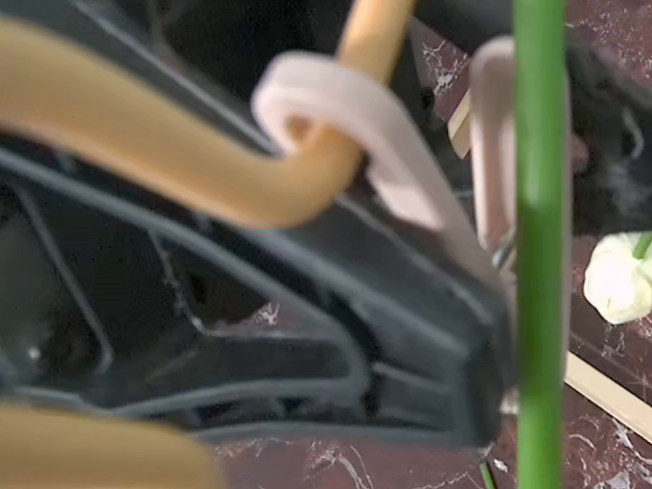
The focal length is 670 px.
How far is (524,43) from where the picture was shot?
0.062m

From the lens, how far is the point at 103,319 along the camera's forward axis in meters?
0.103

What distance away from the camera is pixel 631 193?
0.091 m

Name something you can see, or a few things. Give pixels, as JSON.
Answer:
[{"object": "squeezed clip", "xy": [491, 137]}, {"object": "cream tulip", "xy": [630, 277]}]

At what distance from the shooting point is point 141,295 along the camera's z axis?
10.5 cm

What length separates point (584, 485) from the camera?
375 millimetres

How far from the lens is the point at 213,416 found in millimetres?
95

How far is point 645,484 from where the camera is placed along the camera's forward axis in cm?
35.3
